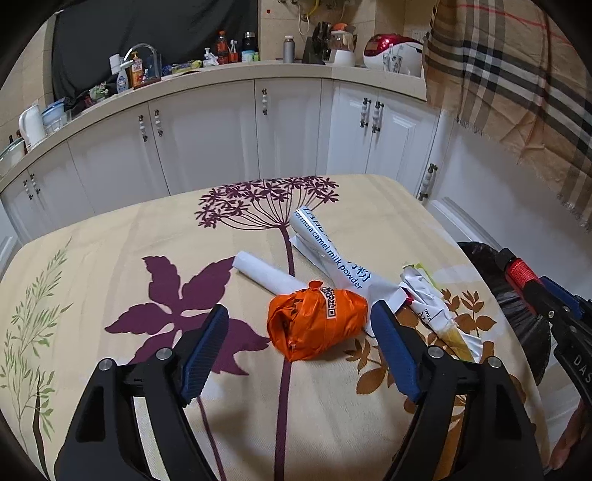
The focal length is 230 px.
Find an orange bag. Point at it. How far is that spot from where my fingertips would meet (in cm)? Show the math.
Where the fingertips would meet: at (298, 307), depth ≈ 13.1 cm
Orange bag: at (307, 321), depth ≈ 11.1 cm
Ahead = object depth - fingertip depth = 11.1 - 13.1 = -2.0 cm
Right of the fingertips ≈ 0.4 cm
Down from the fingertips ≈ 0.2 cm
Total distance = sqrt(ahead^2 + right^2 + down^2) = sqrt((-2.0)^2 + 0.4^2 + 0.2^2) = 2.0 cm
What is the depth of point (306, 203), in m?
0.244
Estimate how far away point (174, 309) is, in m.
0.150
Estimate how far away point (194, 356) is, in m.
0.073
